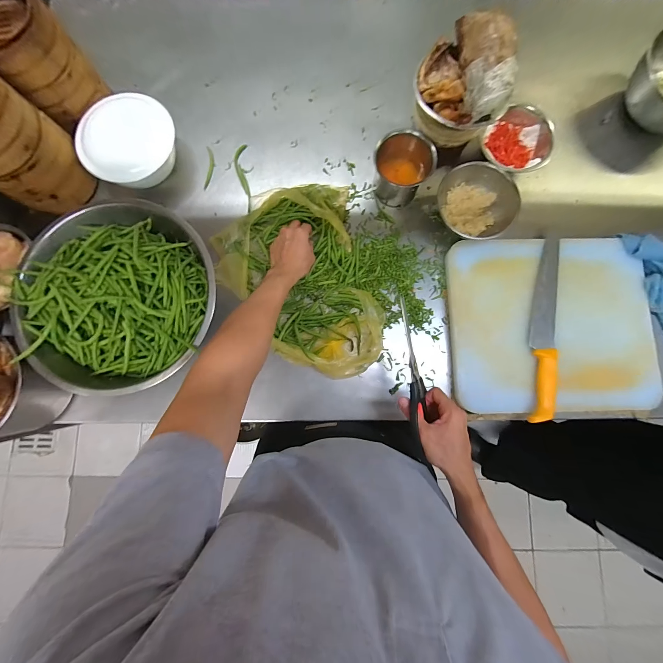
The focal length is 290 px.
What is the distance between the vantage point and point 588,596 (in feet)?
4.200

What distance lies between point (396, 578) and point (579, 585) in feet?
5.670

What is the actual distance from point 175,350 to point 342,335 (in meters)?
0.300

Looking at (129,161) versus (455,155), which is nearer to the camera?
(129,161)

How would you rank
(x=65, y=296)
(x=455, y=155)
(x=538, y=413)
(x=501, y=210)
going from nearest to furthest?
(x=65, y=296) → (x=538, y=413) → (x=501, y=210) → (x=455, y=155)

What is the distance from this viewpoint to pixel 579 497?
3.345ft

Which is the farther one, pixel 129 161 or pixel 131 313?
pixel 129 161

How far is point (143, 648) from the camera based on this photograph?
5.74 inches

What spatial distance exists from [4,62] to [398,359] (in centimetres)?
86.5

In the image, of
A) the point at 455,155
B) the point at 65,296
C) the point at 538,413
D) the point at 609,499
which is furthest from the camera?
the point at 609,499

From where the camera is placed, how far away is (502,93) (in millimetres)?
474

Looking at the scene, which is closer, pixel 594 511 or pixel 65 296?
pixel 65 296

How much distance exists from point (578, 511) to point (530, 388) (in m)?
0.851

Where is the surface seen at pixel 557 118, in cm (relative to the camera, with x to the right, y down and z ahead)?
(49.8, -47.1, 64.7)

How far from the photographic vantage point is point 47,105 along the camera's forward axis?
55.5cm

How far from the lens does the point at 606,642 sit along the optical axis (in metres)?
1.209

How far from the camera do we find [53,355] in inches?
20.42

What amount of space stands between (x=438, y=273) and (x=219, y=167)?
0.535 metres

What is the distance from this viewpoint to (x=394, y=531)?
27.8cm

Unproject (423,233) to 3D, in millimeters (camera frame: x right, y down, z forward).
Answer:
(198, -211, 631)

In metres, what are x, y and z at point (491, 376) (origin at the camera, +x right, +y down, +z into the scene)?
(0.303, 0.086, 0.557)

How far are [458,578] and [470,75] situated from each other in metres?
0.697

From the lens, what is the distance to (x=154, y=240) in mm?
553
